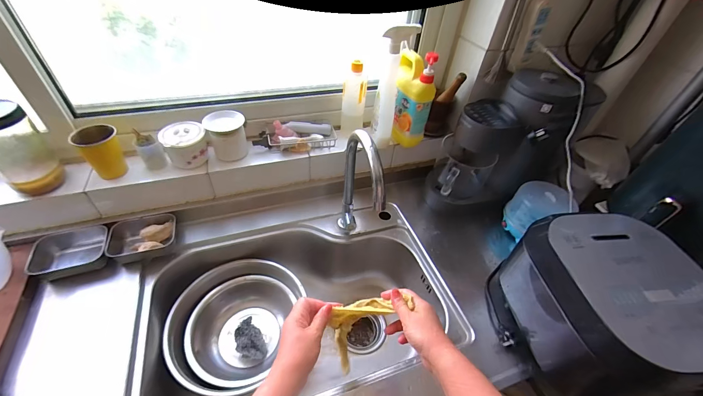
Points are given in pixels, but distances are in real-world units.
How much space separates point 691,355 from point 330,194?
2.861 feet

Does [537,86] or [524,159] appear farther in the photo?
[524,159]

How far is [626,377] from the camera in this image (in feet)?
1.579

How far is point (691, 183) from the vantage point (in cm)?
60.8

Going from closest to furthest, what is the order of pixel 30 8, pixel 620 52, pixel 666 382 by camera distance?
pixel 666 382, pixel 30 8, pixel 620 52

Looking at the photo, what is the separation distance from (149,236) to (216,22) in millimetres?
616

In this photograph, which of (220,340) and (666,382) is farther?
(220,340)

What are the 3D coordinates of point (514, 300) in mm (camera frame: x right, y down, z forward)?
(343, 216, 647)

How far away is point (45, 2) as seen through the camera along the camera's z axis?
620 mm

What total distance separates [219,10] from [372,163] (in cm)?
70.4

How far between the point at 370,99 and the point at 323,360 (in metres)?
0.696

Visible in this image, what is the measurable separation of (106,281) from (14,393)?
9.13 inches

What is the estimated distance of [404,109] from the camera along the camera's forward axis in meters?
0.798

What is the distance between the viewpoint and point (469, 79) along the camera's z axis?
827 mm

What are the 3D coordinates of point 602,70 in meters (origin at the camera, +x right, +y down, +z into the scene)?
(0.661, -0.334, 0.812)

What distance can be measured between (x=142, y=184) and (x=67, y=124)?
186mm

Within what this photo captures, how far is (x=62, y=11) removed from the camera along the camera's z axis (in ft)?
2.128

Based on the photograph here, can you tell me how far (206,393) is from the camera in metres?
0.609

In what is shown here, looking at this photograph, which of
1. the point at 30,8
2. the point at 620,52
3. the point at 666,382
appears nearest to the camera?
the point at 666,382

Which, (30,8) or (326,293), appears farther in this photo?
(326,293)

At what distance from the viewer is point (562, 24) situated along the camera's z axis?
0.791 metres

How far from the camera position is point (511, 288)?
653mm

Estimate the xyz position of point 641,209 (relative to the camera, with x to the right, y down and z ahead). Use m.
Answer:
(0.657, 0.025, 0.698)
